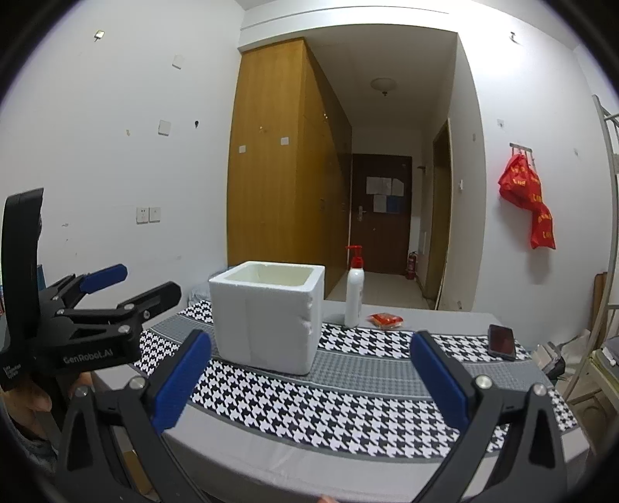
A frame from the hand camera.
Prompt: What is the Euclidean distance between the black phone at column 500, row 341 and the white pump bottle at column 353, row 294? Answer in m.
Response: The distance is about 0.40 m.

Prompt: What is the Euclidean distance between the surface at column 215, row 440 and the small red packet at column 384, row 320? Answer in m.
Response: The distance is about 0.46 m.

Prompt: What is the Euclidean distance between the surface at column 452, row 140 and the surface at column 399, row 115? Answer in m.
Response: The distance is about 1.61 m.

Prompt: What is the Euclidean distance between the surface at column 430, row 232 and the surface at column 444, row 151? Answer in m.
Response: The distance is about 1.06 m.

